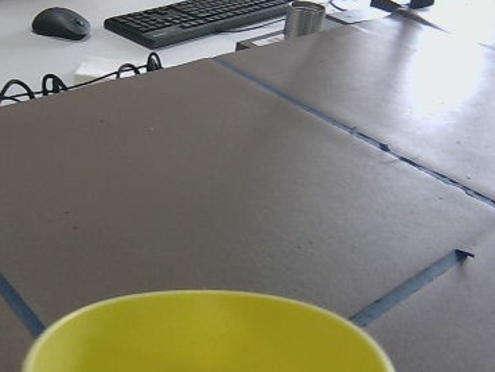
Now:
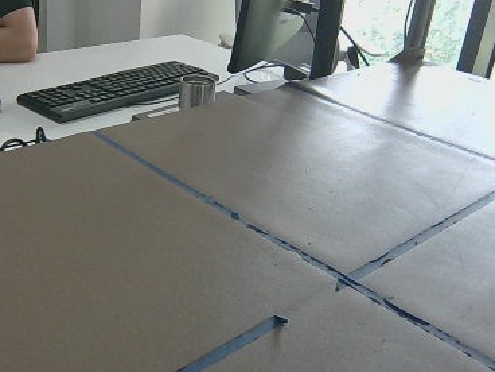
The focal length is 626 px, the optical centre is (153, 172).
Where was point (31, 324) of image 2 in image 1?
[215, 251]
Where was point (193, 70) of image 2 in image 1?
out of view
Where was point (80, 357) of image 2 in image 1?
[274, 286]
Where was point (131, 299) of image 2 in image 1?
[306, 230]
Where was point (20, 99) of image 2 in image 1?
[107, 23]
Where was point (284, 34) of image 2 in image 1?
out of view
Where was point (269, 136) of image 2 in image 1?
[393, 66]
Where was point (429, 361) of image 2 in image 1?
out of view
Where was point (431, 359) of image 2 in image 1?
out of view
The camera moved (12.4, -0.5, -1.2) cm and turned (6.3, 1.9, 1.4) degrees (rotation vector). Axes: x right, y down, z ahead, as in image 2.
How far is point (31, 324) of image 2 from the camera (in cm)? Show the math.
Match in image 1: (215, 251)
Lens distortion: small
With the camera's turn undone = (215, 251) rotated by (-6.3, -1.9, -1.4) degrees = (198, 321)
Parallax in x = 198 - 31 = 167 px
Pixels from centre = 198 - 153 = 45 px
Depth = (focal length × move right - pixels from centre × move ahead) / parallax = (626 × 12.4 - 45 × (-1.2)) / 167 = (7762.4 - (-54)) / 167 = 7816.4 / 167 = 46.8 cm
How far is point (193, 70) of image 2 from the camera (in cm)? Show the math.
Match in image 1: out of view, so can't triangulate
Estimated depth ≈ 138.4 cm
